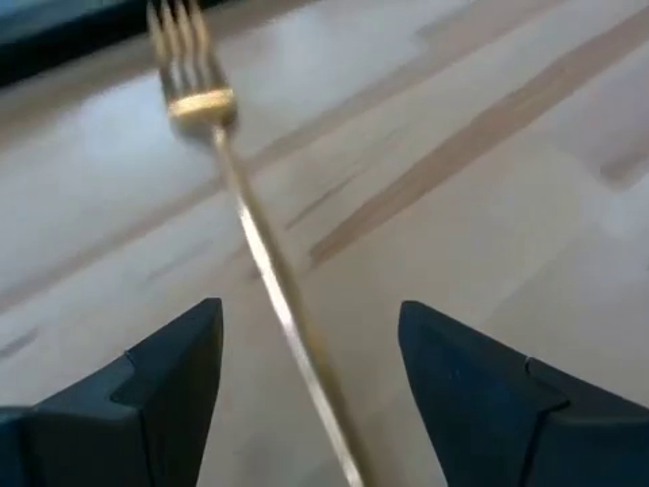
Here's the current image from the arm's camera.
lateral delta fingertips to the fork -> left by 43 mm
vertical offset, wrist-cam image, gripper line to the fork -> up by 56 mm
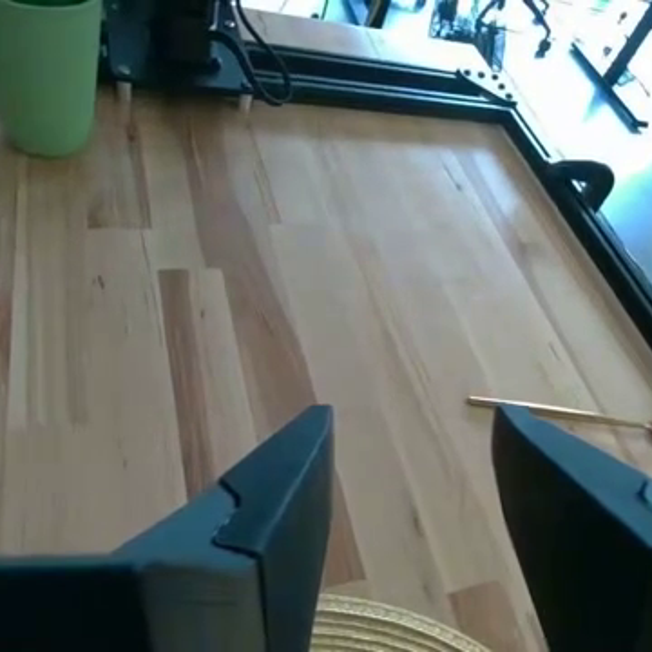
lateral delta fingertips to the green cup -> left by 219 mm
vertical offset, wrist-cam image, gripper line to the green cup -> up by 100 mm
